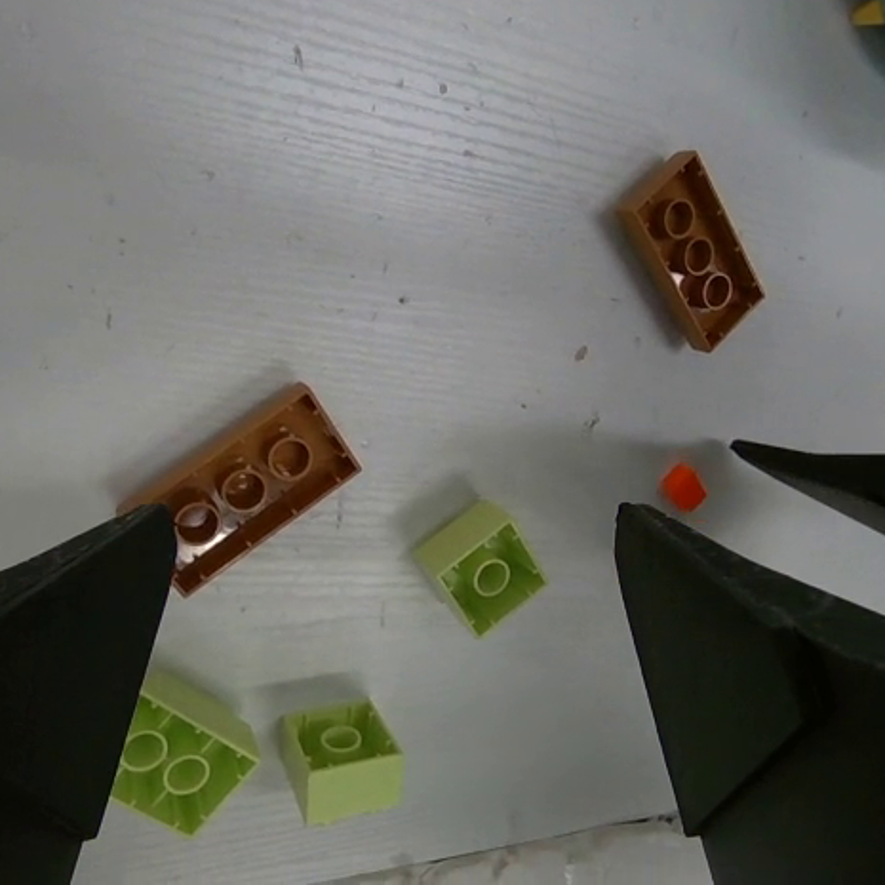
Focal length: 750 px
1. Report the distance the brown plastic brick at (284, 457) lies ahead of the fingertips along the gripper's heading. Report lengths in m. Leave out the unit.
0.053
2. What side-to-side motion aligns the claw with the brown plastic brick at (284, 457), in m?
0.034 to the left
